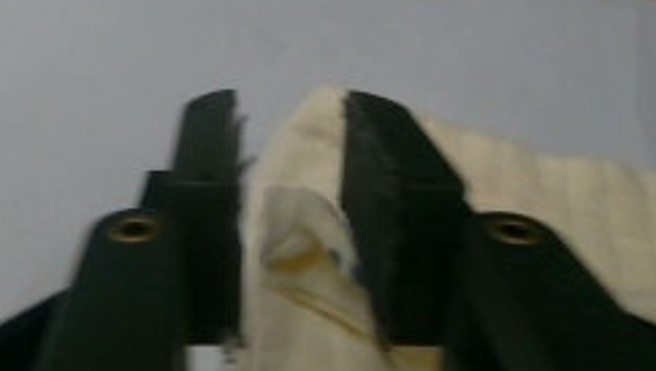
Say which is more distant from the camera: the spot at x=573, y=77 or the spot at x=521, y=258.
the spot at x=573, y=77
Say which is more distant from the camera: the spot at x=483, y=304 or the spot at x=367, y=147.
the spot at x=367, y=147
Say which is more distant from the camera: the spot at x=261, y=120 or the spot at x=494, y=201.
the spot at x=261, y=120
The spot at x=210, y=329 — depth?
8.1 centimetres
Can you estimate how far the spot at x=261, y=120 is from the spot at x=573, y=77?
9.0 centimetres
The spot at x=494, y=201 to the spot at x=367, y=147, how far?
5.1 centimetres
